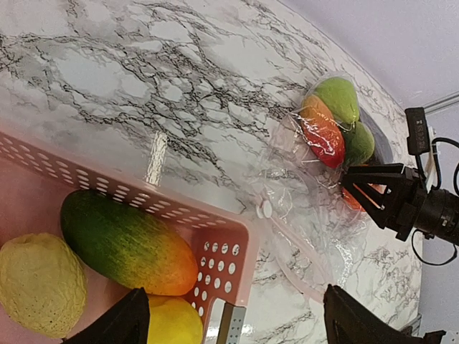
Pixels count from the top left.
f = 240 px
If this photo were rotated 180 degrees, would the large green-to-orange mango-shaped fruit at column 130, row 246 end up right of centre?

Yes.

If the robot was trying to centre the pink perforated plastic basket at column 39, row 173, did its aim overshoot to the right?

Yes.

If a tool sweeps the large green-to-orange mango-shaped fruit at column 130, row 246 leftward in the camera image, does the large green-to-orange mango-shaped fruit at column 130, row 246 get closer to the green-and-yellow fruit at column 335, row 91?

No.

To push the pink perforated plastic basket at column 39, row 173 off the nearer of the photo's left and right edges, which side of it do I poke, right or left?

Right.

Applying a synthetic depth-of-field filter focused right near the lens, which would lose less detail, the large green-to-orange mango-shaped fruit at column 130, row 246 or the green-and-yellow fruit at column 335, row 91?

The large green-to-orange mango-shaped fruit.

